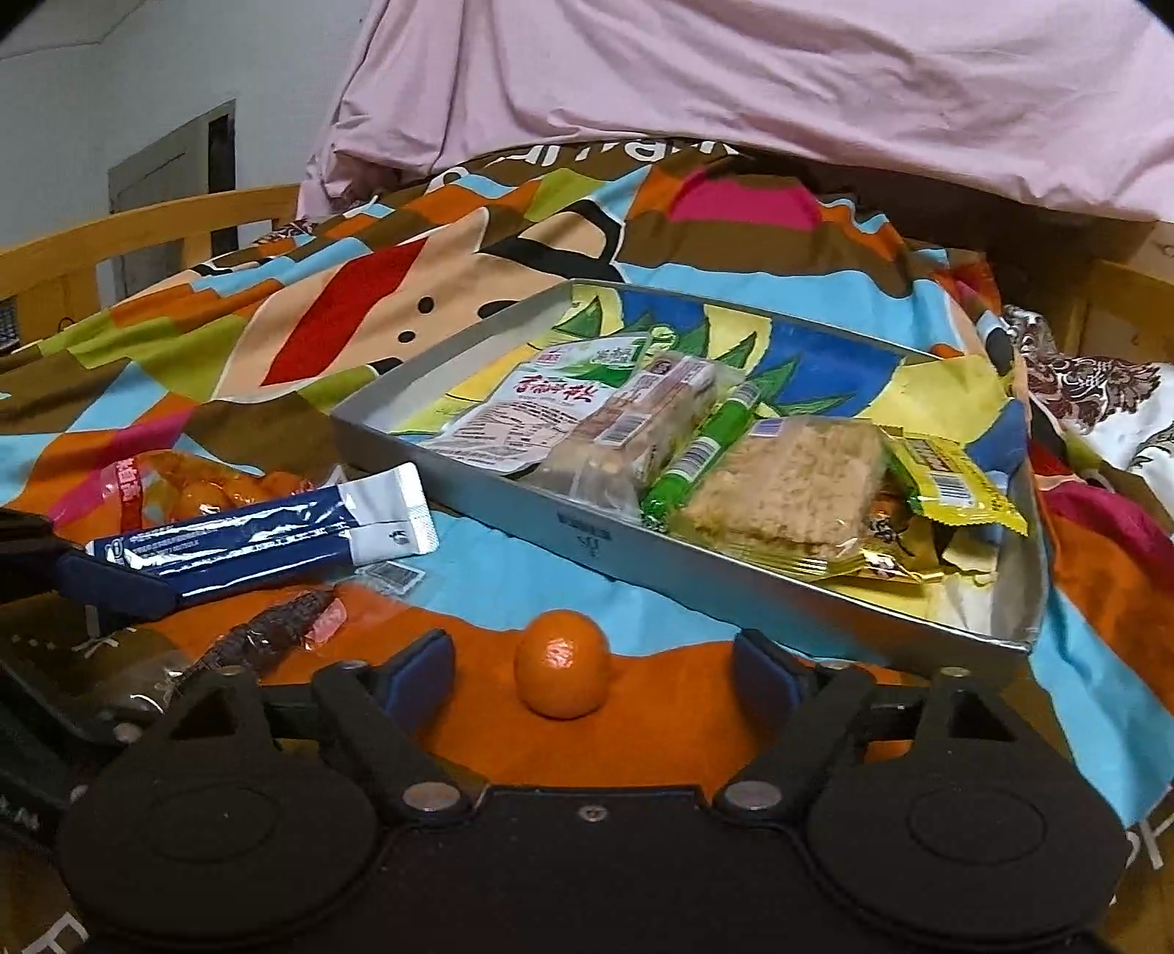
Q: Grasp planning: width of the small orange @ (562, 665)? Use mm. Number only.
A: 30
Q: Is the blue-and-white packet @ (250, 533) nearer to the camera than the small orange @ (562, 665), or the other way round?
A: small orange
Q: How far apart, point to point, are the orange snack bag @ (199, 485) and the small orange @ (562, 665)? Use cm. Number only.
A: 20.3
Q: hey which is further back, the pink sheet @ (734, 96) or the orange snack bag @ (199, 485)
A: pink sheet
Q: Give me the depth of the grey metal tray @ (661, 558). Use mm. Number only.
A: 193
